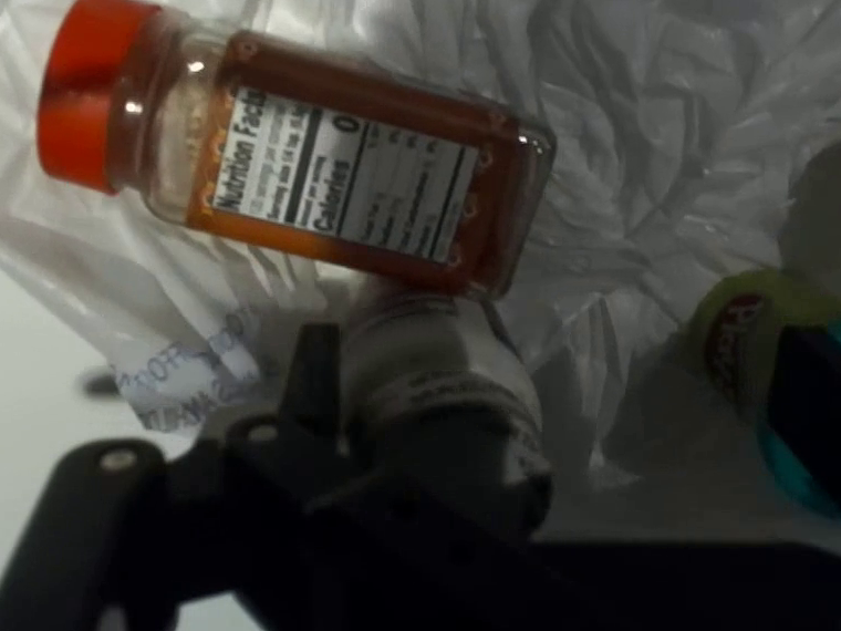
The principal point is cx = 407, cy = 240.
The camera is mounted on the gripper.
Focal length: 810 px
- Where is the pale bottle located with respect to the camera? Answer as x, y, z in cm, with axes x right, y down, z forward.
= (0.6, 2.5, 15.8)
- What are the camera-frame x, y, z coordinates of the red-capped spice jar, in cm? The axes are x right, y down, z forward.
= (-1.2, -1.7, 16.9)
